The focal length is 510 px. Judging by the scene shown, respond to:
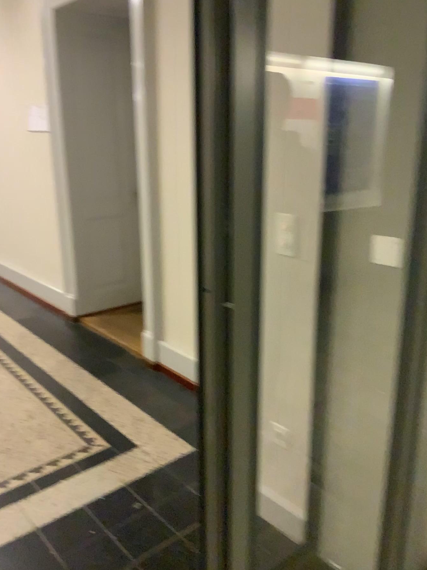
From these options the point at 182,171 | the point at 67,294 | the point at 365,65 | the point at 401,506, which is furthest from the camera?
the point at 67,294

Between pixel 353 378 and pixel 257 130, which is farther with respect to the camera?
pixel 353 378

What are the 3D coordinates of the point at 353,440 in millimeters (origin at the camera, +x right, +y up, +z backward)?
(338, -377, -1252)

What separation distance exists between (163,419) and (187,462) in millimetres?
418

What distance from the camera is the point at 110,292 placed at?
14.4 feet

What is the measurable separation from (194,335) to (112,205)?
1669 millimetres

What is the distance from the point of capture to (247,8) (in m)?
1.07

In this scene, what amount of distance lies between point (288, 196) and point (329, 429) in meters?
0.57

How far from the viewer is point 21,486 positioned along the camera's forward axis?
2.28 meters

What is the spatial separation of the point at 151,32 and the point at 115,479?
2453 millimetres

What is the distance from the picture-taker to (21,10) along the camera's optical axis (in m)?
4.34

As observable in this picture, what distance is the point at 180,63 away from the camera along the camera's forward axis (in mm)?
2770

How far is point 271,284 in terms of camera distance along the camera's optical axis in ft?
3.87

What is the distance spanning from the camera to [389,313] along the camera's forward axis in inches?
47.2

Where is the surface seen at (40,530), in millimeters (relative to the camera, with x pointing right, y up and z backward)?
(-681, -966, -2036)

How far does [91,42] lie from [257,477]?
139 inches

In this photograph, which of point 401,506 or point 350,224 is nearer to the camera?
point 350,224

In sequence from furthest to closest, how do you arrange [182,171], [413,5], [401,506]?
[182,171]
[401,506]
[413,5]

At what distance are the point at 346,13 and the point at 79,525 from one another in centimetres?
199

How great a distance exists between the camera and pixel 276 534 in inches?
53.9

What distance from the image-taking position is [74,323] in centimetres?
423

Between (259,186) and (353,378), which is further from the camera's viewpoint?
(353,378)

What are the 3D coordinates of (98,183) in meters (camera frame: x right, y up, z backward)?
(-0.92, 0.81, -4.08)
